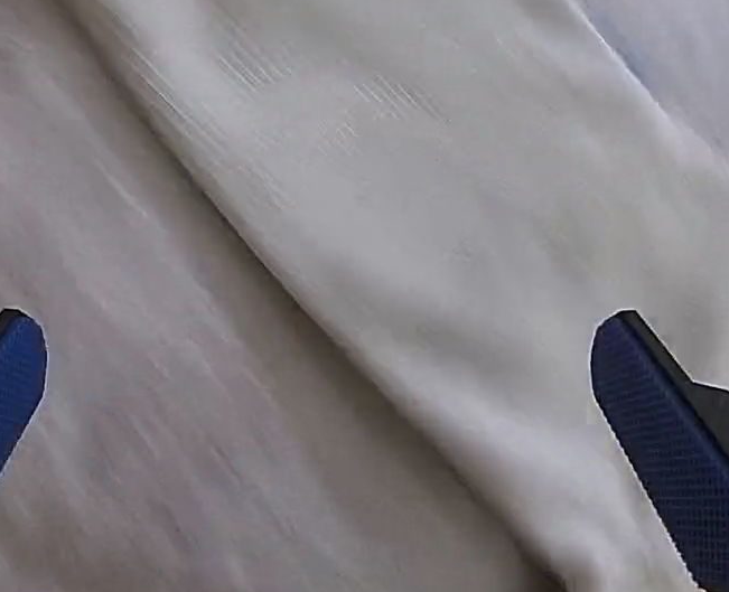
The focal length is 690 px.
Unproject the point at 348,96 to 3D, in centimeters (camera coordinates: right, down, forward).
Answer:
(-0.5, -7.0, 23.7)

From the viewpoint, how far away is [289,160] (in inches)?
9.08

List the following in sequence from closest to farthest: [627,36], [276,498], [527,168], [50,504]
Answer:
1. [50,504]
2. [276,498]
3. [527,168]
4. [627,36]

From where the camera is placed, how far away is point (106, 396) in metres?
0.213

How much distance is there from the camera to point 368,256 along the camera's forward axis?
24.8 cm

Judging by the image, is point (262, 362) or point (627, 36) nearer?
point (262, 362)

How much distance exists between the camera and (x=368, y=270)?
249 mm

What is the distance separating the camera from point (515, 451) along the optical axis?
291 millimetres

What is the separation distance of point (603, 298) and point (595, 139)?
75 mm

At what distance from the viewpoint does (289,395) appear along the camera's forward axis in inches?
9.64

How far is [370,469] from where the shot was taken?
0.266 metres

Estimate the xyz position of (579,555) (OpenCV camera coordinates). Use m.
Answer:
(0.106, 0.135, 0.318)

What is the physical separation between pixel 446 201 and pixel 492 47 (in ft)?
0.226

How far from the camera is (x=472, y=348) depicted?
0.275m

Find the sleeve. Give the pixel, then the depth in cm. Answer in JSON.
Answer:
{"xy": [318, 30], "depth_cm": 22.8}

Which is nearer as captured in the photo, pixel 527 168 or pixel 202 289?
pixel 202 289

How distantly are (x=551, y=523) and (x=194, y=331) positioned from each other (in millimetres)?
191

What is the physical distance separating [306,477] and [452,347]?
7.5cm
